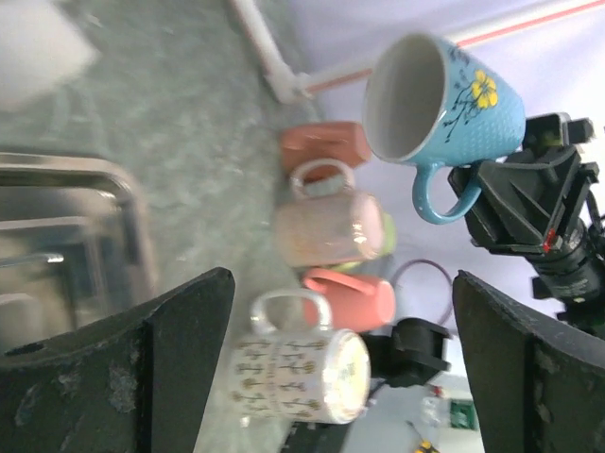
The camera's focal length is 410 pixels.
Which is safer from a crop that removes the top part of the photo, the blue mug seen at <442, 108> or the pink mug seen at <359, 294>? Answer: The pink mug.
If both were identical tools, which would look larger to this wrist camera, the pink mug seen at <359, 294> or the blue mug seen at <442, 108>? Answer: The blue mug.
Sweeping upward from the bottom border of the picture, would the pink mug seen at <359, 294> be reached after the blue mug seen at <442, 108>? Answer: No.
